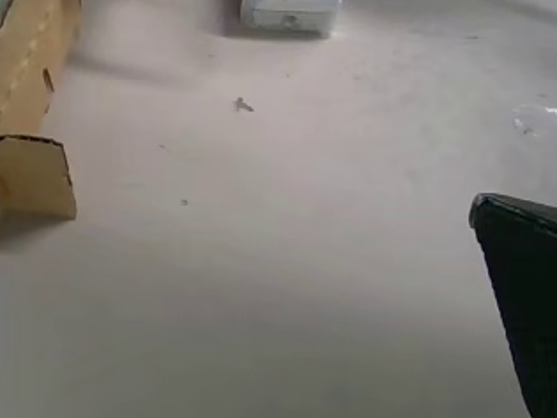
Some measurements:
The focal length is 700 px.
1. Need depth of the spot at (317, 112) from the camera. Report lengths in cm. Use a full sentence.
The estimated depth of the spot at (317, 112) from the camera is 28.8 cm.
2. Can you tell how far the spot at (122, 23) is from the camera (cm)? Use a full sentence.
Seen from the camera, the spot at (122, 23) lies at a depth of 29.5 cm.
3. Is the spot at (202, 2) less than 20 cm from the camera?
no
4. How far back from the lens is the spot at (416, 92) (cm)? Use a full sentence.
The estimated depth of the spot at (416, 92) from the camera is 30.1 cm.
5. Depth reading at the spot at (112, 78) (cm)? Use a full sentence.
The camera depth at the spot at (112, 78) is 27.9 cm.
6. what is distance of the spot at (366, 98) to the camera
Report lengths in cm. Use a full sentence.
The distance from the camera to the spot at (366, 98) comes out to 29.6 cm.
7. Give the depth of the spot at (105, 117) relative to the camera. Report lengths in cm. Use a full sentence.
Relative to the camera, the spot at (105, 117) sits at a depth of 26.9 cm.
8. Could you tell me how far apart the spot at (105, 117) and the spot at (317, 112) really are (cm)? Use a full sentence.
As the crow flies, the spot at (105, 117) to the spot at (317, 112) is 8.6 cm.
